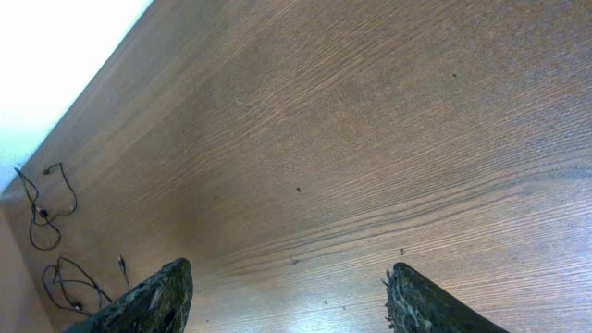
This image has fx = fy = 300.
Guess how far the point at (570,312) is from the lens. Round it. Approximately 26 centimetres.
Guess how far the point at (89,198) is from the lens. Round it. Approximately 62 centimetres.
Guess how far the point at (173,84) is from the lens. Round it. Approximately 44 centimetres.
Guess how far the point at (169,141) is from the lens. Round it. Approximately 47 centimetres.
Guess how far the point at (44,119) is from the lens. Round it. Approximately 60 centimetres.
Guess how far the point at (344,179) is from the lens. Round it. Approximately 34 centimetres.
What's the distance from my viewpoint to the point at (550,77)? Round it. Approximately 24 centimetres.
